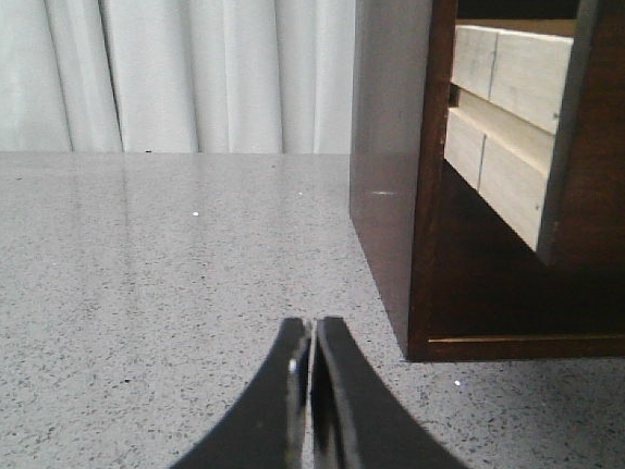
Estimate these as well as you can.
- pixel 230,372/pixel 76,307 farther from lens: pixel 76,307
- pixel 464,328/pixel 366,236 farther from lens: pixel 366,236
- pixel 574,268/pixel 164,13 farther from lens: pixel 164,13
- pixel 339,218 observed depth: 51.5cm
